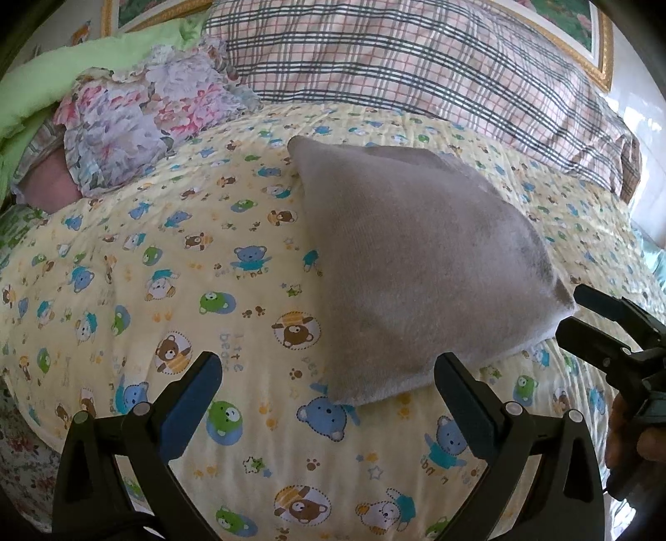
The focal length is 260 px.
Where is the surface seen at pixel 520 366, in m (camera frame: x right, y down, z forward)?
(0.151, 0.069, 0.152)

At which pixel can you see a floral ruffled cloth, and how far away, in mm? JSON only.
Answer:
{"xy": [137, 117], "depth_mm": 283}

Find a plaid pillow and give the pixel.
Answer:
(416, 63)

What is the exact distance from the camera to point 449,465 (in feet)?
0.366

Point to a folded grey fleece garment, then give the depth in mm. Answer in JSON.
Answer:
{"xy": [408, 271], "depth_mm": 150}

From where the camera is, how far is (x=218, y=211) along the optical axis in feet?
0.862

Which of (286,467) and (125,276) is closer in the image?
(286,467)

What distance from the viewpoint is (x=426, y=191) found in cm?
19.0

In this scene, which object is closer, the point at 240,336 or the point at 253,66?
the point at 240,336

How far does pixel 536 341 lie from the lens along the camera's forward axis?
0.151 m

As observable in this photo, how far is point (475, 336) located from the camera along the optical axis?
13.3cm

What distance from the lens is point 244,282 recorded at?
19.8 cm

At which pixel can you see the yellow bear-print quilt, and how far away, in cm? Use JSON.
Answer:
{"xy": [167, 291], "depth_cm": 17.9}

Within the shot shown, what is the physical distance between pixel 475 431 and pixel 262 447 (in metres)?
0.112

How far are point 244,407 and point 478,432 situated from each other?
4.90 inches

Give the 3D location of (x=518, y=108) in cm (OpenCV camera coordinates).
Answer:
(46.2, -41.5, 38.9)

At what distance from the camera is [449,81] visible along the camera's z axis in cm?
40.4

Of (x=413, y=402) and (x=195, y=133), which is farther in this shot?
(x=195, y=133)

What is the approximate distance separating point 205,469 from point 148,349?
3.56 inches

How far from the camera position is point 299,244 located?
0.236 m

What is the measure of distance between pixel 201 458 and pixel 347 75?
66.2 cm
